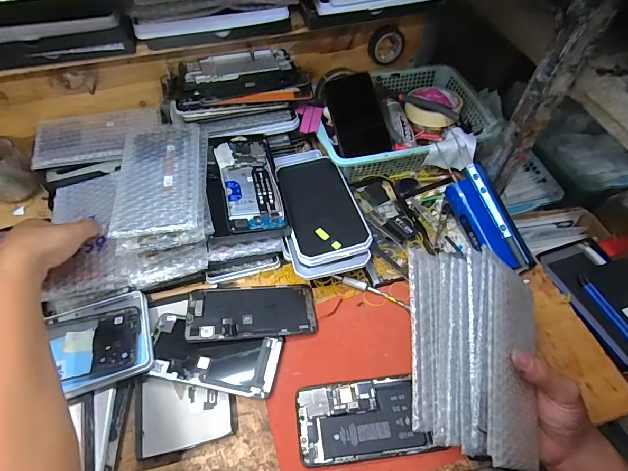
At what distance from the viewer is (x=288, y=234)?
475mm

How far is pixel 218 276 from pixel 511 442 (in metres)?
0.362

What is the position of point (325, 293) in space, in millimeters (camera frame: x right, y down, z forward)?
(16, 76, 483)

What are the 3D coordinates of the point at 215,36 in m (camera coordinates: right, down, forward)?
(-0.118, -0.238, 0.443)

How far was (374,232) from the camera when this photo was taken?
0.528m

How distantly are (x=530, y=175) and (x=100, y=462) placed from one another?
81.8 centimetres

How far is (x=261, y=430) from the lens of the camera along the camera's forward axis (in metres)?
0.397

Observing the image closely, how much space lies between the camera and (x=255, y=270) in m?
0.492

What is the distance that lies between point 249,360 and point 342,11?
42.6cm

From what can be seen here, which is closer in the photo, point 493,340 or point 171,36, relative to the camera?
point 493,340

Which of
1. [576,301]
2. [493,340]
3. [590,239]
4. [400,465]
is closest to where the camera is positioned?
[493,340]

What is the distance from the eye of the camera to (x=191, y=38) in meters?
0.441

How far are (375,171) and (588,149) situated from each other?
0.432m

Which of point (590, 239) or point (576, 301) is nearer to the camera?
point (576, 301)

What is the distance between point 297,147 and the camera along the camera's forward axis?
0.608 m

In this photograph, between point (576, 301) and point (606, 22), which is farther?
point (576, 301)

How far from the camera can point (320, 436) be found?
0.385 m

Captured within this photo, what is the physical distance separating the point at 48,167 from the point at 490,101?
0.773 m

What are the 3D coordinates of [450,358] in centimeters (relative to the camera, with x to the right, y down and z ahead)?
(12.6, 11.4, 34.1)

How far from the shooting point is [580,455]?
34.0 cm

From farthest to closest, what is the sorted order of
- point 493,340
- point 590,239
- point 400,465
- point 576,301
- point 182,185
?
1. point 590,239
2. point 576,301
3. point 182,185
4. point 400,465
5. point 493,340

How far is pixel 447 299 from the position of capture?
1.191ft

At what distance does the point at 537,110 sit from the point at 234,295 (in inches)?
16.29
